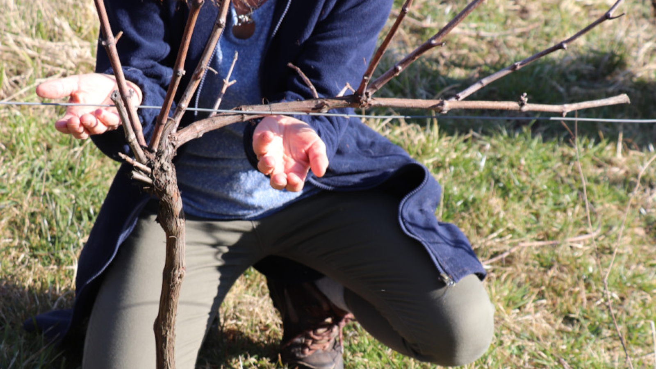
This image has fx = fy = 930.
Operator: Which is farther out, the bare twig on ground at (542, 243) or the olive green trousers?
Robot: the bare twig on ground
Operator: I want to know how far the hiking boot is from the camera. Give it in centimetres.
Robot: 164 cm
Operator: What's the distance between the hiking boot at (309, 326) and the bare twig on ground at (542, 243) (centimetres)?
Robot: 62 cm
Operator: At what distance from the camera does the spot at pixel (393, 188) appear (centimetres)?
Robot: 158 cm
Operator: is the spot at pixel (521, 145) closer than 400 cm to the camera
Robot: yes
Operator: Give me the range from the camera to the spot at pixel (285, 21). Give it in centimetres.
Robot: 149 cm
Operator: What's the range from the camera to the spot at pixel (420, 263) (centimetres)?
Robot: 150 cm
